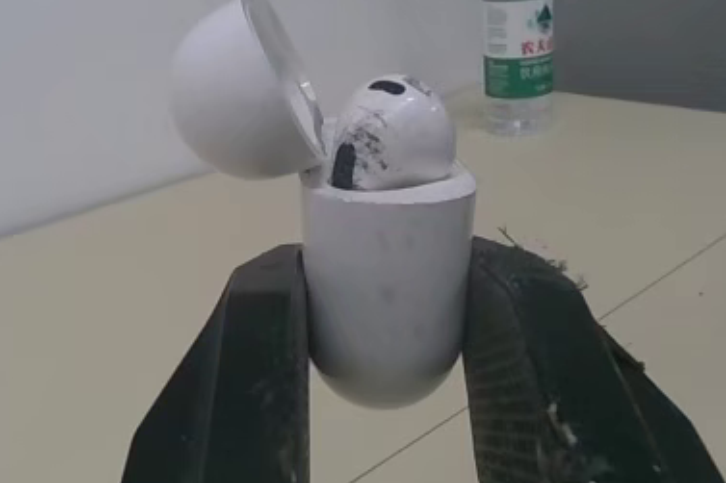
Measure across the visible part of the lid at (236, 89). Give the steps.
Physical span ≈ 1.9 cm
Opposite edges: (206, 16), (273, 176)
Span in pixels = √((273 - 206)² + (176 - 16)²) = 173 px
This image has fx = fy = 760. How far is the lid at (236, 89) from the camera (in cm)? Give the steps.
Depth = focal length × physical span / span in pixels = 760 × 1.9 / 173 = 8.3 cm
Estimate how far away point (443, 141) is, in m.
0.085
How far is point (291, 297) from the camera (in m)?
0.080
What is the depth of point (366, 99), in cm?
8.6
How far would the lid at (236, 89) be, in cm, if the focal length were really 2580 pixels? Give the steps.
Depth = focal length × physical span / span in pixels = 2580 × 1.9 / 173 = 28.3 cm
